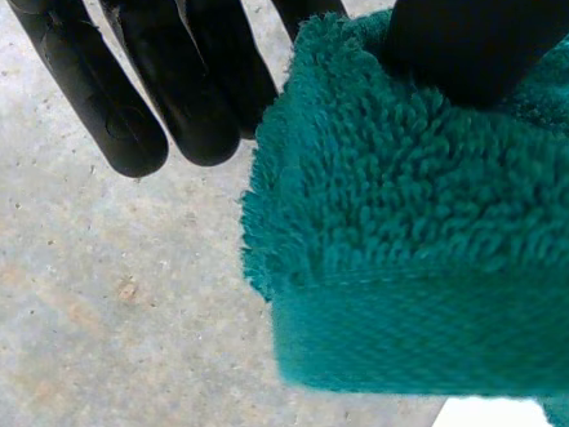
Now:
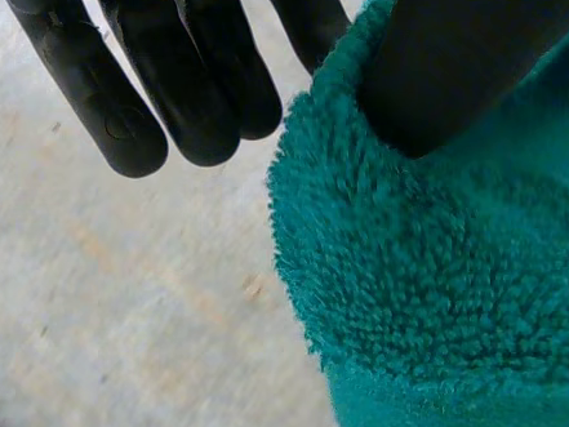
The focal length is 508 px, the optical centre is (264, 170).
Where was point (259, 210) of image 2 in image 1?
[133, 211]
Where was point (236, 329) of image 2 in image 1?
[114, 332]
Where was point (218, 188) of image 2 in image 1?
[86, 194]
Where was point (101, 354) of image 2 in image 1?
out of view
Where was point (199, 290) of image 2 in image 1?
[72, 297]
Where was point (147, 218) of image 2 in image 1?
[13, 229]
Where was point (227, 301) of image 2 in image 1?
[103, 305]
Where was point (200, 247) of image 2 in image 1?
[71, 253]
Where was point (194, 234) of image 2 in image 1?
[64, 240]
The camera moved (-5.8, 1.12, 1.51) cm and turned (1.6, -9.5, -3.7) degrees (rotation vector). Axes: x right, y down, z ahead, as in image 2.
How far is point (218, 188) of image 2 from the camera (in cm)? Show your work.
Match in image 1: (86, 194)
Lens distortion: small
With the camera's turn undone = (86, 194) rotated by (-1.6, 9.5, 3.7) degrees = (174, 199)
Parallax in x = 174 - 218 = -44 px
Pixels from centre = 174 - 264 = -90 px
Depth = (focal length * move right - pixels from centre * move ahead) / parallax = (508 * (-5.8) - (-90) * 1.51) / (-44) = (-2946.4 - (-135.9)) / (-44) = -2810.5 / (-44) = 63.9 cm
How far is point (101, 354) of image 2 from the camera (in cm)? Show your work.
Match in image 1: out of view, so can't triangulate
Depth: about 59.6 cm
